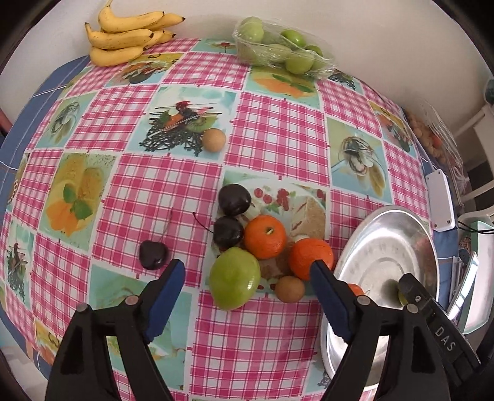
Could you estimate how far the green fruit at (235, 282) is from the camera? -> Close to 5.3 inches.
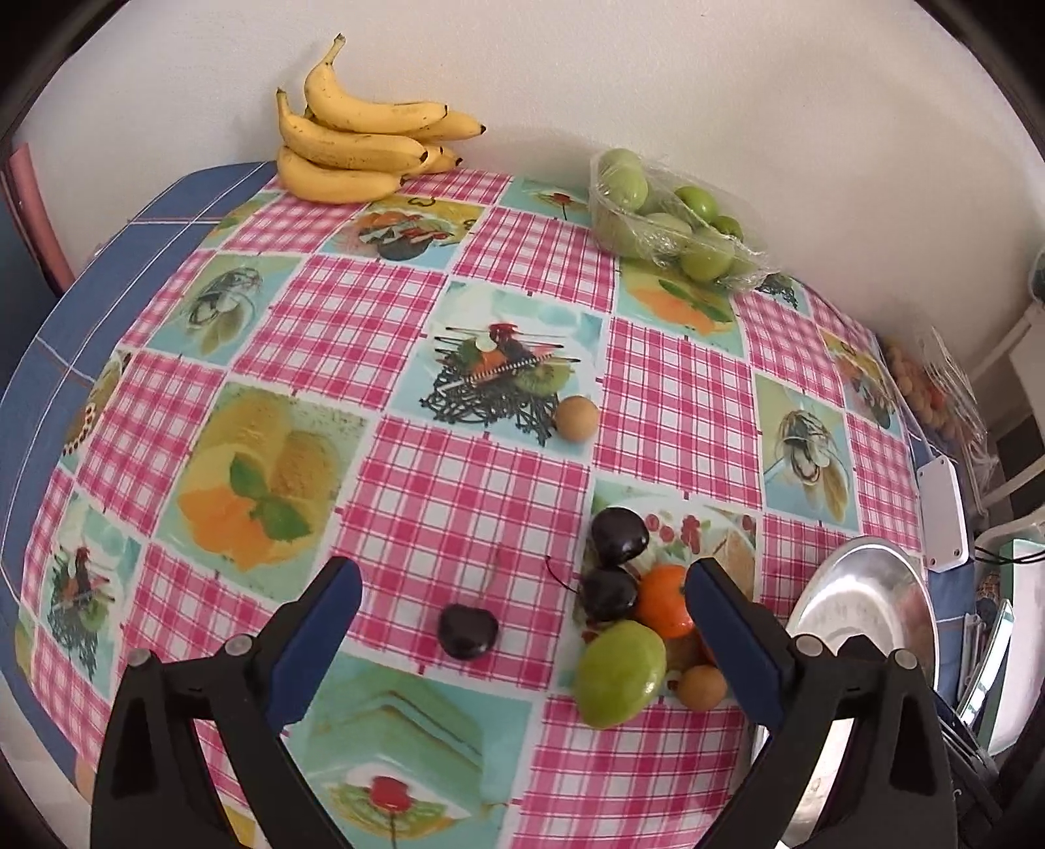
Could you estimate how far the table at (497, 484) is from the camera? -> Close to 8.5 inches.
